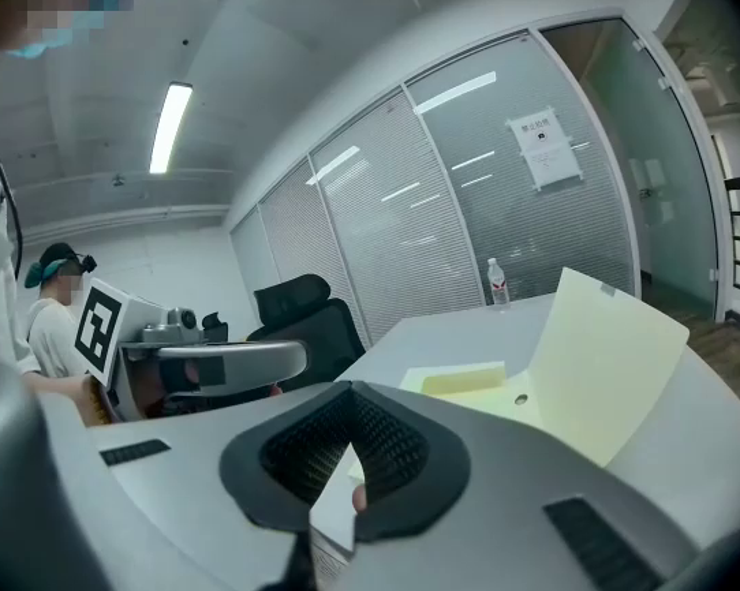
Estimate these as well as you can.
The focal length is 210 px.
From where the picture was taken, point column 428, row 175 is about 1.28m away.
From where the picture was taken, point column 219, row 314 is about 2.57m away.
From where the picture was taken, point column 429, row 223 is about 1.37m away.
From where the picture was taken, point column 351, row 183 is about 1.59m away.
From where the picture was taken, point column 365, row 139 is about 1.41m away.
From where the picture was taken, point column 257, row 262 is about 2.56m away.
